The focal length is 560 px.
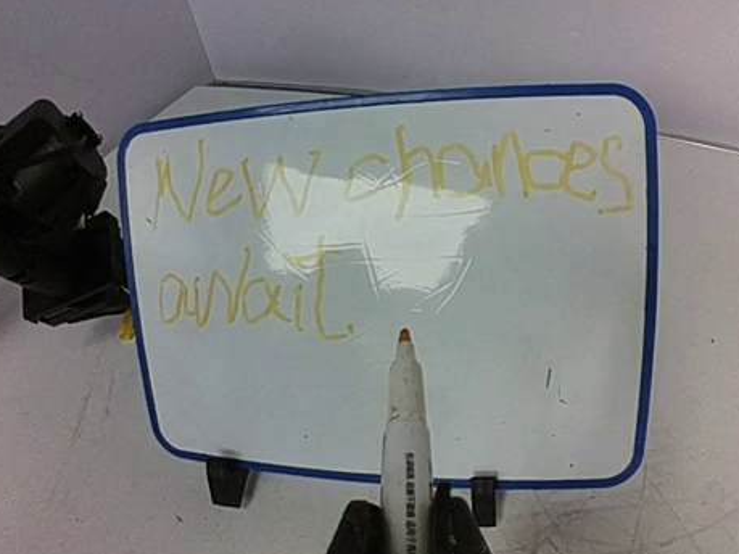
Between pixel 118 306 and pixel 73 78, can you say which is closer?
pixel 118 306

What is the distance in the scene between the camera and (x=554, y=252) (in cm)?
25.2

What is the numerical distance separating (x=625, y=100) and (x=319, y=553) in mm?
298

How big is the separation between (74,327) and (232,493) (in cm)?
28.2

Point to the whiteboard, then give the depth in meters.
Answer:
[577,372], 0.260 meters

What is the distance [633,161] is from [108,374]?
42.9 cm

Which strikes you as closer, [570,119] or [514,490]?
[570,119]

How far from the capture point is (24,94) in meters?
0.633

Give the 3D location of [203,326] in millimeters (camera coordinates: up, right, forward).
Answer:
(-29, -97, 314)

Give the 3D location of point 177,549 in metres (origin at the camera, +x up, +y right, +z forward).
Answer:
(-0.179, -0.127, 0.321)

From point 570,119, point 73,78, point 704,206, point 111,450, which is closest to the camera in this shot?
point 570,119

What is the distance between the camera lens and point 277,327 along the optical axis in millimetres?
300

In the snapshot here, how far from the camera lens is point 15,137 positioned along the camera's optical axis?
28.5 centimetres

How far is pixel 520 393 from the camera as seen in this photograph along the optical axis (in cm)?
27.0

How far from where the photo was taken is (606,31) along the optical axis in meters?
0.501

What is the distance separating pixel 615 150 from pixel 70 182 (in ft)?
1.034

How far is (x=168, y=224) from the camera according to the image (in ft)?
1.008

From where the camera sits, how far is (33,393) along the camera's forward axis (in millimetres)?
445

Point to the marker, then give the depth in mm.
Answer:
(404, 445), 105 mm
